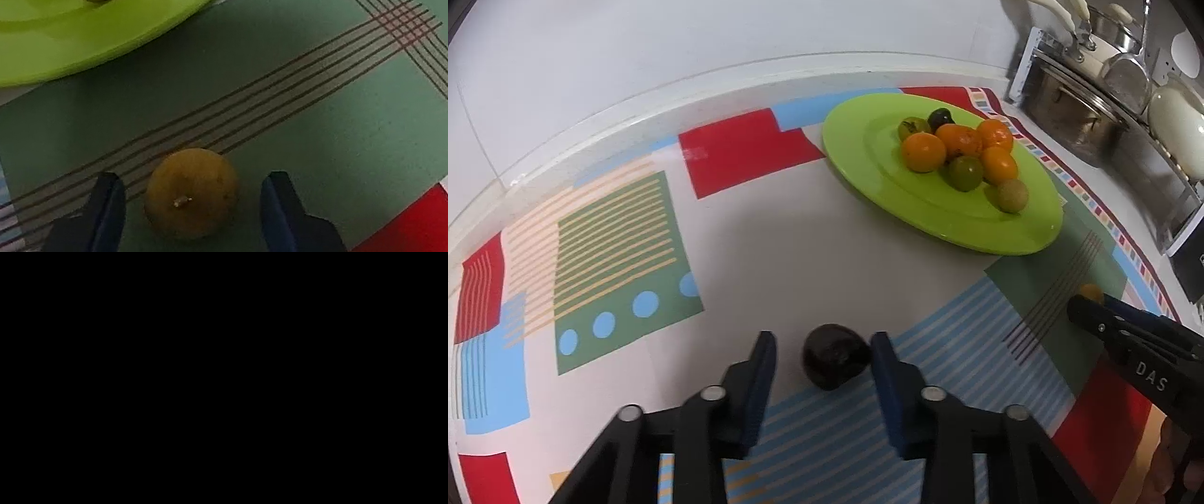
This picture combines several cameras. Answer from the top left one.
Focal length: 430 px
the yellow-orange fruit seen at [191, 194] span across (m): 0.025
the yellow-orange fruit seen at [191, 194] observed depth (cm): 11.0
